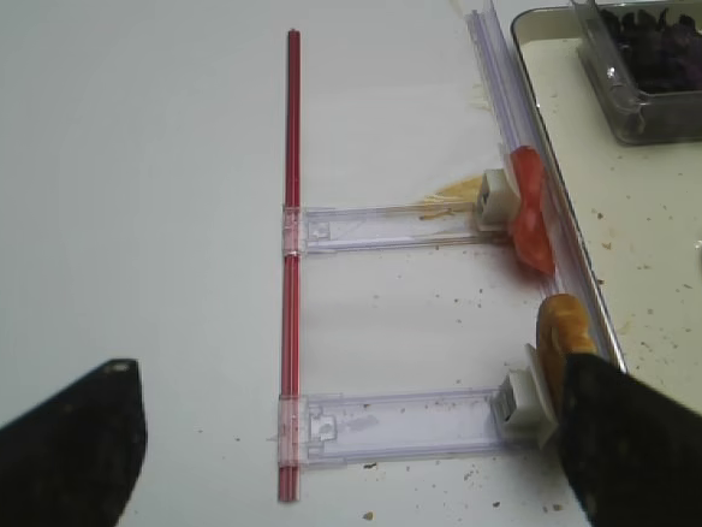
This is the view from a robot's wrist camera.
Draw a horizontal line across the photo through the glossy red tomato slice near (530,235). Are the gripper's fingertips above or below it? below
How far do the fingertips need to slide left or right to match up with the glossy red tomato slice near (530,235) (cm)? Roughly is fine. 11cm right
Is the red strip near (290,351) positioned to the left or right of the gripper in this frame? left
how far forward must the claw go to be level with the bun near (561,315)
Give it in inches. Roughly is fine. about 5in
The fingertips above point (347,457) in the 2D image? yes
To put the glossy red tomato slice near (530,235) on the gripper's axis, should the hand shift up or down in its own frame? down
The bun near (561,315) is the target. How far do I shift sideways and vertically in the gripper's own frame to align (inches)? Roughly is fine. 4in right / 2in down
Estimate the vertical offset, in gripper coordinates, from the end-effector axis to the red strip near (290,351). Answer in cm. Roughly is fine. 11cm down
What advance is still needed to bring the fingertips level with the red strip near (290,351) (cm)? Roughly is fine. about 21cm
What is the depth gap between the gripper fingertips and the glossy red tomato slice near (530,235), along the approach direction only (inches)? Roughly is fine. about 9in
